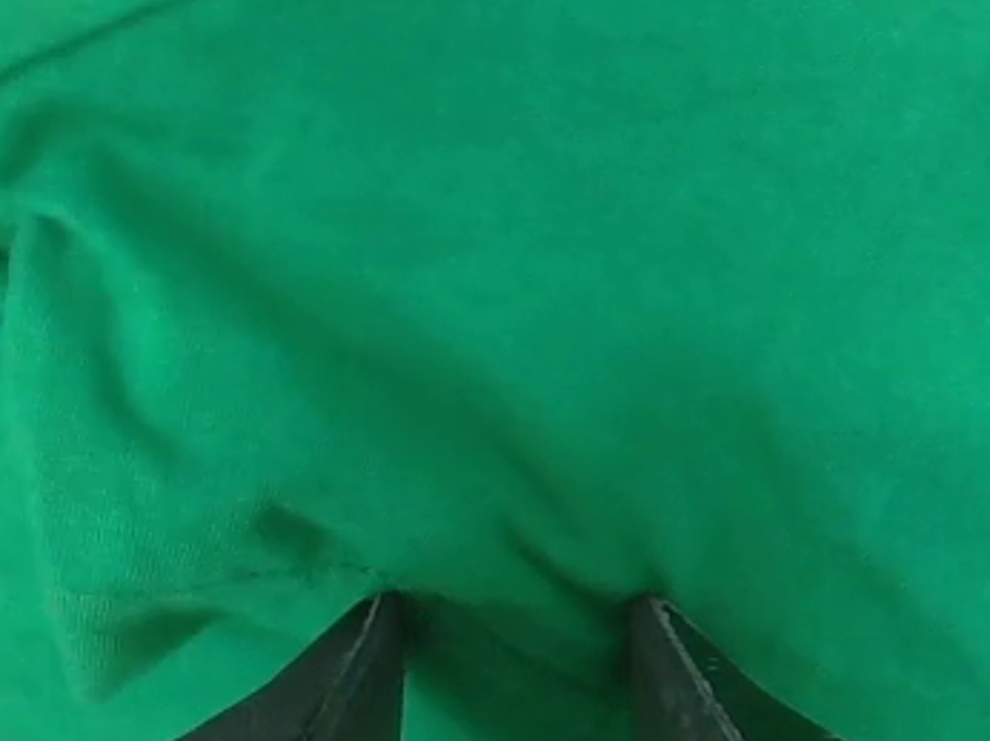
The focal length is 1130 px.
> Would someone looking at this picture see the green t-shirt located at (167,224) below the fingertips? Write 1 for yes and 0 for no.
0
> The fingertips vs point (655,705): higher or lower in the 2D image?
higher
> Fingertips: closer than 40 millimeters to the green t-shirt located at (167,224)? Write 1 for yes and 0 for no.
0
